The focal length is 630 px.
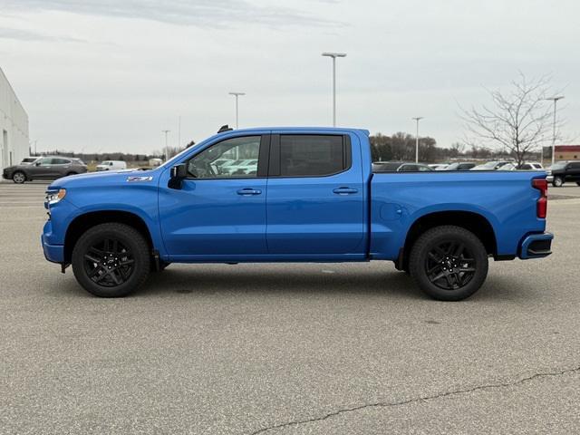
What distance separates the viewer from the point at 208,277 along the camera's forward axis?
807cm

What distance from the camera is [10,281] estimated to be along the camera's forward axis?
7.73 meters

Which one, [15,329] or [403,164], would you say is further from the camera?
[403,164]

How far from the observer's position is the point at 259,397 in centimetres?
401

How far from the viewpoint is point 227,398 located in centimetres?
399

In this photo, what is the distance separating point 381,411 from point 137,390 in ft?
5.24

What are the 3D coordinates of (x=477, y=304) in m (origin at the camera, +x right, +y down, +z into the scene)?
(1.98, 0.92, 6.61)

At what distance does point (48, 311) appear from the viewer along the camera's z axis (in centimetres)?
627

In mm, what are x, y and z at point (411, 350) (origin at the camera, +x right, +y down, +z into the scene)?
(974, 1061, 5000)

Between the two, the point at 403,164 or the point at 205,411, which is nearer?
the point at 205,411

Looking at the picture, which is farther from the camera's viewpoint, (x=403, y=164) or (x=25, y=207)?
(x=403, y=164)

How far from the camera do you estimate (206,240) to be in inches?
265

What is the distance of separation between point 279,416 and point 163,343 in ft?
5.70

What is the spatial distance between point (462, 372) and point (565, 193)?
2849 centimetres

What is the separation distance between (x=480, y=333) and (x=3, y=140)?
47.1m

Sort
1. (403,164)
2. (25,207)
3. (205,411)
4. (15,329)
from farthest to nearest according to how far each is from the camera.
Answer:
(403,164) > (25,207) > (15,329) > (205,411)

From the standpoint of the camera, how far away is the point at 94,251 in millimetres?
6828

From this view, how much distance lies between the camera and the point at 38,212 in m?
18.1

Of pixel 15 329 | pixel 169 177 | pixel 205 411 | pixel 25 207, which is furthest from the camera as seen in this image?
pixel 25 207

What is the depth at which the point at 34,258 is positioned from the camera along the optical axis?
9461 millimetres

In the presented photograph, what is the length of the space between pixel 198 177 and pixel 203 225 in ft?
1.77

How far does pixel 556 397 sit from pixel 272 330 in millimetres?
2430

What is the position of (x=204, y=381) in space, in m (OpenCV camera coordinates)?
(-0.59, 1.12, 4.27)
